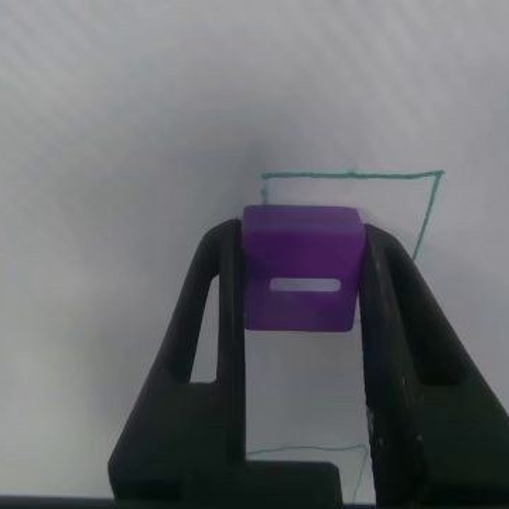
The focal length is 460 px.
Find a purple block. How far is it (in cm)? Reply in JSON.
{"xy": [301, 241], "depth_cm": 10.8}
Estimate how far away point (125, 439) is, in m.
0.069
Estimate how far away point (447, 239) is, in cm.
12.9
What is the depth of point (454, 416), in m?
0.071
